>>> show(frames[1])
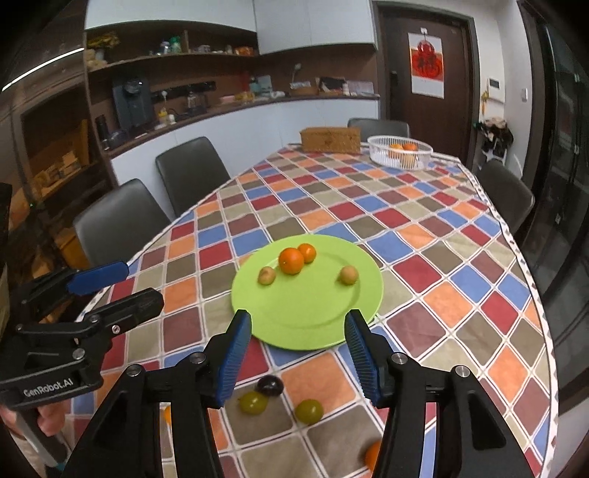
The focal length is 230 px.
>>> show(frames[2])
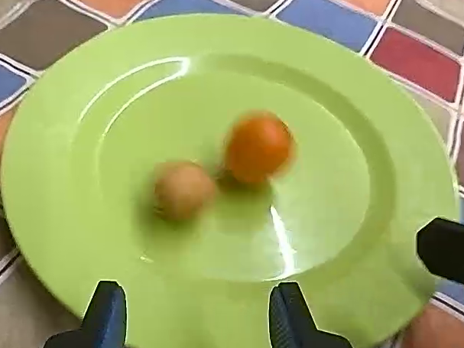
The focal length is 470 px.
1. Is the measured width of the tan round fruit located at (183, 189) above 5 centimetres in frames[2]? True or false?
false
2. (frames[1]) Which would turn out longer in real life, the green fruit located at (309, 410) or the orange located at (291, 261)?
the orange
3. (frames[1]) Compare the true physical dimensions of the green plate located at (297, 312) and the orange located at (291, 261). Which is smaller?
the orange
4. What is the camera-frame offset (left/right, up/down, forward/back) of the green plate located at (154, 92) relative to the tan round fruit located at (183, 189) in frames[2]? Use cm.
left by 1.9 centimetres, up by 5.1 centimetres and forward by 6.7 centimetres
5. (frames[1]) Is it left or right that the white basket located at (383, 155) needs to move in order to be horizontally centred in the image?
left
